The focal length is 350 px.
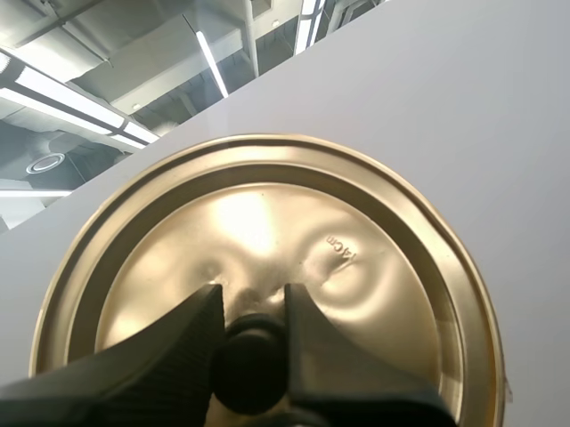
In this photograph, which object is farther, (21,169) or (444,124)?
(21,169)

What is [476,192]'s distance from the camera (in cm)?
31.4

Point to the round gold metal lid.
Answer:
[356,268]

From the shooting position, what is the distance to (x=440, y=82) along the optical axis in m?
0.351

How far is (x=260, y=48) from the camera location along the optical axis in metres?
2.680

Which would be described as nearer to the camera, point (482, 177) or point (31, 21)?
point (482, 177)

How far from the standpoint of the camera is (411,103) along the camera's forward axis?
0.347 m

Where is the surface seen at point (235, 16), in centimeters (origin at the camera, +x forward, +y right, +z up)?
(224.1, -36.3, 128.1)

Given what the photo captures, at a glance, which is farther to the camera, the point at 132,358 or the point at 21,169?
the point at 21,169

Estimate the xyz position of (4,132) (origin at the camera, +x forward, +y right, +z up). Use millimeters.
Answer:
(1923, -1611, 447)

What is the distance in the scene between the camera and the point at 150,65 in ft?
7.521

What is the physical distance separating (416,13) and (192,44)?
2.264 meters

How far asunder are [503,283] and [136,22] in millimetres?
2240

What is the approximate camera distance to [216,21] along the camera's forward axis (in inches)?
86.98

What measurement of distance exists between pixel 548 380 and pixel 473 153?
0.197 metres

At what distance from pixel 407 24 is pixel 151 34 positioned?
6.931 ft

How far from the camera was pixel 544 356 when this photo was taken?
27.1 centimetres

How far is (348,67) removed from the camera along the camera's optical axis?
1.204ft
